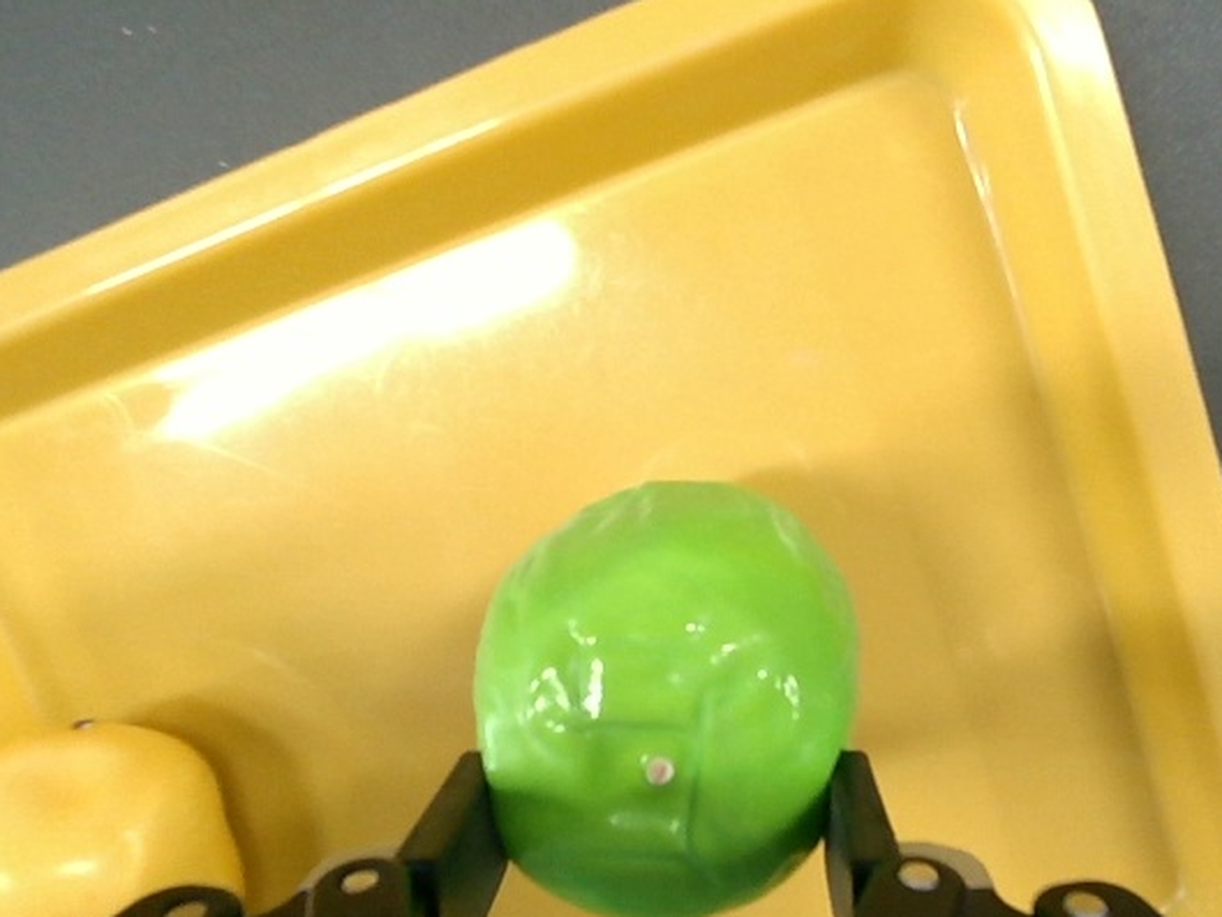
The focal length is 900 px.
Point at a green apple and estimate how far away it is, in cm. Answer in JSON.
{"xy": [666, 701], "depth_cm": 12.7}
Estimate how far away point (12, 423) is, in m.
0.233
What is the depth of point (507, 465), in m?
0.223
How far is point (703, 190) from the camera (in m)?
0.207
